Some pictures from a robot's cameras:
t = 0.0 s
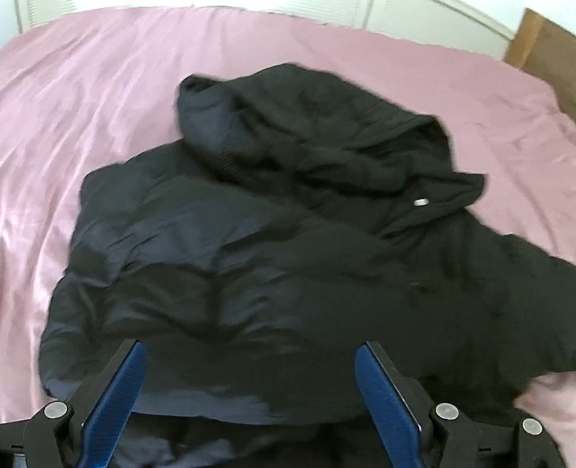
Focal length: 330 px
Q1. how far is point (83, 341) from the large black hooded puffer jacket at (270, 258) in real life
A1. In the real scene, the large black hooded puffer jacket at (270, 258) and point (83, 341) are separated by 6 in, point to point.

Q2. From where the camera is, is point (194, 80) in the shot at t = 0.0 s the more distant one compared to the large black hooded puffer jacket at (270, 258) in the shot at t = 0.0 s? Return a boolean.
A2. true

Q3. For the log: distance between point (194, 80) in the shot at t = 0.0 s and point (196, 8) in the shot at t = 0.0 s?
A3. The 3D distance between point (194, 80) in the shot at t = 0.0 s and point (196, 8) in the shot at t = 0.0 s comes to 32 in.

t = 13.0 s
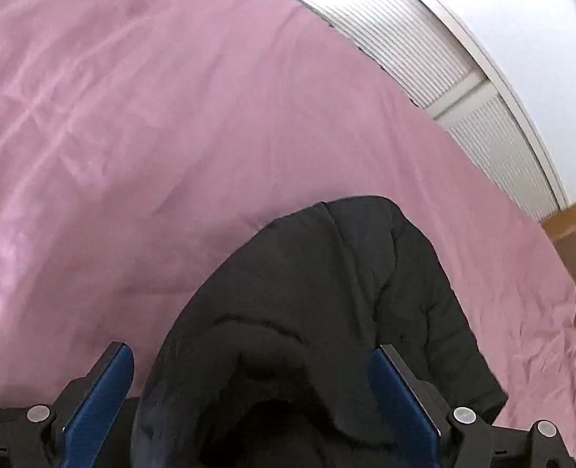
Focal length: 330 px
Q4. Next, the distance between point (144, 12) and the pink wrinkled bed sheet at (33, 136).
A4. The vector from point (144, 12) to the pink wrinkled bed sheet at (33, 136) has a length of 10 in.

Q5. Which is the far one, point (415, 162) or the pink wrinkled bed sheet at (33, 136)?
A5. Of point (415, 162) and the pink wrinkled bed sheet at (33, 136), the one sitting further away is point (415, 162).

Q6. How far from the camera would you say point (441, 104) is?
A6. The camera is separated from point (441, 104) by 39 in.

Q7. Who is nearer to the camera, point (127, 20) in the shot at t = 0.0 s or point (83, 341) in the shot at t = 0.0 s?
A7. Between point (127, 20) in the shot at t = 0.0 s and point (83, 341) in the shot at t = 0.0 s, the one that comes first in depth is point (83, 341) in the shot at t = 0.0 s.

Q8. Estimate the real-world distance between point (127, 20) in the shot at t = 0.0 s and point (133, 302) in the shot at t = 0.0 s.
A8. distance from point (127, 20) in the shot at t = 0.0 s to point (133, 302) in the shot at t = 0.0 s is roughly 39 in

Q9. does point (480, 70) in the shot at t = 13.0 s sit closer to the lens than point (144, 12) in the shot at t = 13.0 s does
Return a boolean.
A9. false

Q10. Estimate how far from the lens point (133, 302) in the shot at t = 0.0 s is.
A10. Looking through the camera, point (133, 302) in the shot at t = 0.0 s is about 8 in away.

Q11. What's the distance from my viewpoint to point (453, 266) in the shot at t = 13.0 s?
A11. The distance from the camera to point (453, 266) in the shot at t = 13.0 s is 19 in.

